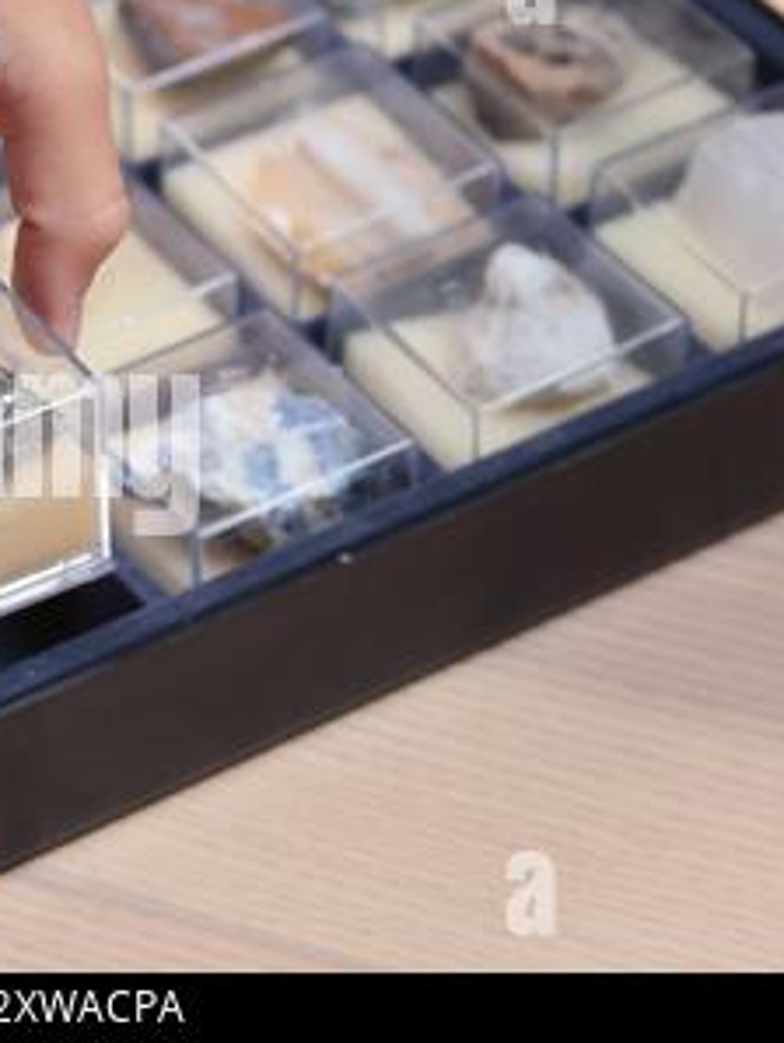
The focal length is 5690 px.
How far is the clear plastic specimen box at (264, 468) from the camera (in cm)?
95.7
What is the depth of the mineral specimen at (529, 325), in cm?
98.1
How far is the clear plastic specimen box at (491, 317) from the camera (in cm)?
98.4
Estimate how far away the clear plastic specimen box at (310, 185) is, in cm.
102.4
